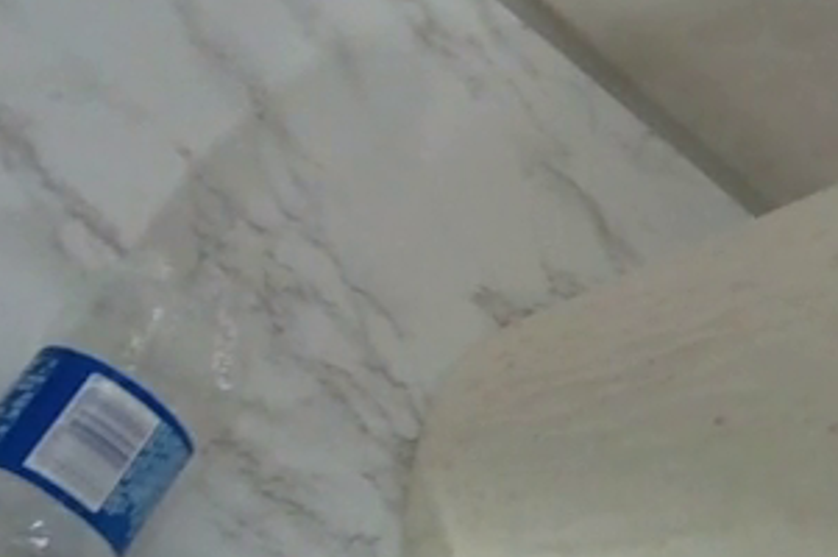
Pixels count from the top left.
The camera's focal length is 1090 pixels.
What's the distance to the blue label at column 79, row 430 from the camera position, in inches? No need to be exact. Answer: 12
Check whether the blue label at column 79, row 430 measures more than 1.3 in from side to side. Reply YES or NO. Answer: YES
